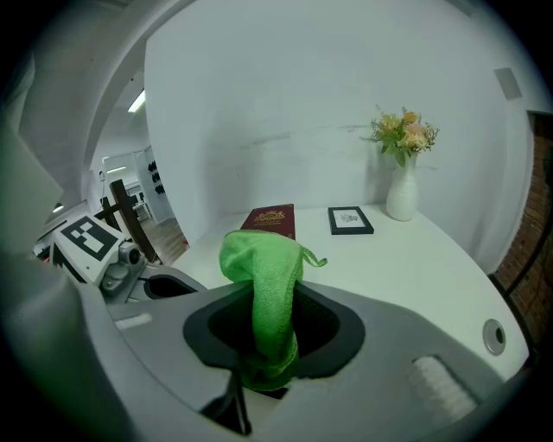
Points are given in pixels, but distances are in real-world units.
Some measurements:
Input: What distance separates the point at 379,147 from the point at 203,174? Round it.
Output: 28 in.
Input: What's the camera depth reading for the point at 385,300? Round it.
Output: 6 in.
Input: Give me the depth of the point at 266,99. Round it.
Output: 14 in.
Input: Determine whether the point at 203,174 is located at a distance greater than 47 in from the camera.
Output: No.
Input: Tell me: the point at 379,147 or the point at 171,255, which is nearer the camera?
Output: The point at 379,147.
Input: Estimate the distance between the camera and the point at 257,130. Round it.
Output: 16 in.
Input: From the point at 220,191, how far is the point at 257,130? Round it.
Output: 12 in.
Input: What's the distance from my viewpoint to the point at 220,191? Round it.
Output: 22 in.
